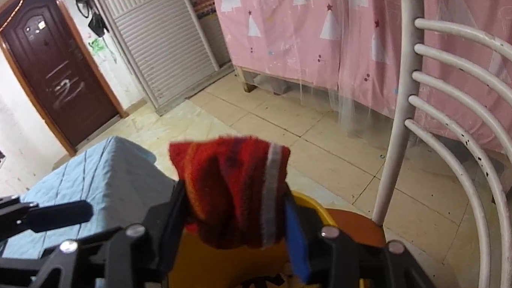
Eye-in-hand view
Query: How wide is the red cloth at pixel (233, 178), for grasping purposes?
1. 7.9 cm
2. 4.6 cm
Result: 2
Query: From the camera, how far is the red cloth at pixel (233, 178)?
1. 10.2 cm
2. 5.4 cm
Result: 1
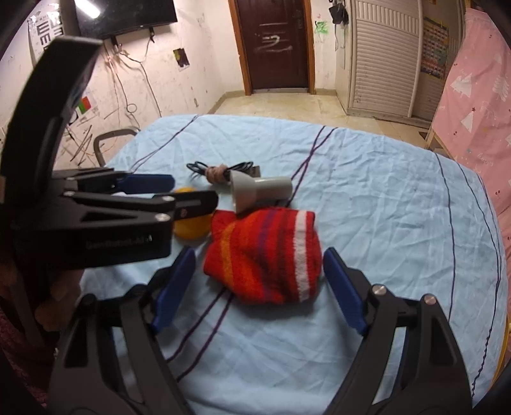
Query: From the camera, how far is the red cloth at pixel (265, 255)?
1. 20.4 cm
2. 11.2 cm
3. 37.4 cm
4. 6.1 cm
Result: 2
